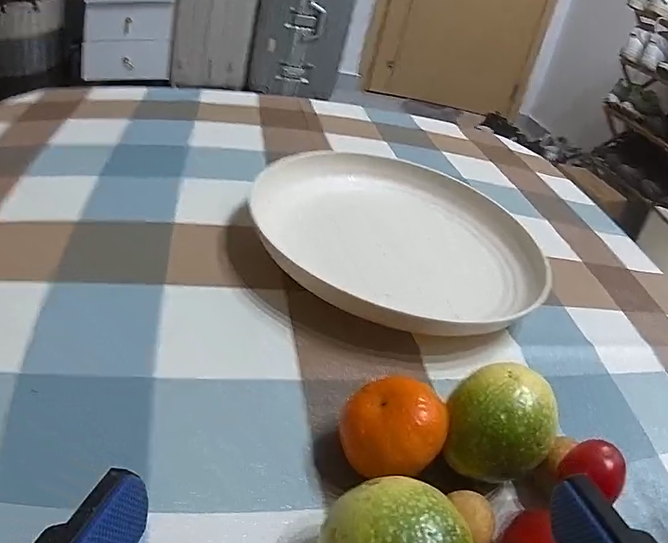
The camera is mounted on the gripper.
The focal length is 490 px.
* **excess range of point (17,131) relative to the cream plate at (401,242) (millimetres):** 61
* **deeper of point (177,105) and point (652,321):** point (177,105)
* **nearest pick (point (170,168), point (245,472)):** point (245,472)
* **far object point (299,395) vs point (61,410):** point (299,395)
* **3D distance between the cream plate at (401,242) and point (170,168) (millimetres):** 228
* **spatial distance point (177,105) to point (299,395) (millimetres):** 470
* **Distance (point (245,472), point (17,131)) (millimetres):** 493
